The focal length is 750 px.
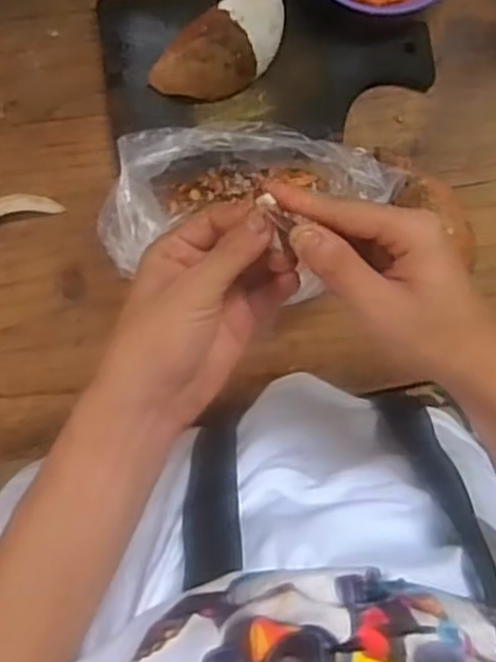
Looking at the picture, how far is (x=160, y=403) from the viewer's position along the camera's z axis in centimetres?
39.0

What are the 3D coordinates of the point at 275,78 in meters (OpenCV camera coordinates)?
(0.022, -0.206, 0.590)

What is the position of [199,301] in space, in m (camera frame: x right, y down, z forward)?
(-0.024, -0.016, 0.379)

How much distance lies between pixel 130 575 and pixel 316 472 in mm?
115

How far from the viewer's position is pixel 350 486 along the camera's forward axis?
45.2 centimetres

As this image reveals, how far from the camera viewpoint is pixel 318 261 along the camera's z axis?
366 millimetres

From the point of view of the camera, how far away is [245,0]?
0.536 meters

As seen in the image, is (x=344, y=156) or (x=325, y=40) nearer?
(x=344, y=156)

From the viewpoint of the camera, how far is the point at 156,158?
52.5 cm

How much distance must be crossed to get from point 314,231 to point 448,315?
0.077 m

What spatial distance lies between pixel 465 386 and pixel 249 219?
135 mm

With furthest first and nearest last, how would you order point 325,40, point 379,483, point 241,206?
point 325,40
point 379,483
point 241,206

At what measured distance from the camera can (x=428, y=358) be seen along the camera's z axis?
14.59 inches

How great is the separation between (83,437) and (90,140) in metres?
0.300

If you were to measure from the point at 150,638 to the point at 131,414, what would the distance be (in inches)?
4.37

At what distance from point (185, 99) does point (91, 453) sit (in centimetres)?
31.5

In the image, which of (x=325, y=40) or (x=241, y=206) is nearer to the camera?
(x=241, y=206)

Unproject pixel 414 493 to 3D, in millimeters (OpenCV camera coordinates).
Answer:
(96, 90, 443)

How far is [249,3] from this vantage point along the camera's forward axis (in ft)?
1.763

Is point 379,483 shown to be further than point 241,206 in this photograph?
Yes

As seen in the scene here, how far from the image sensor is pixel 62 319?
0.610 metres

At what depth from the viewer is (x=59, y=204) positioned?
1.965 ft

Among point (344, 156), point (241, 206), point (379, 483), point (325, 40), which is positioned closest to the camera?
point (241, 206)
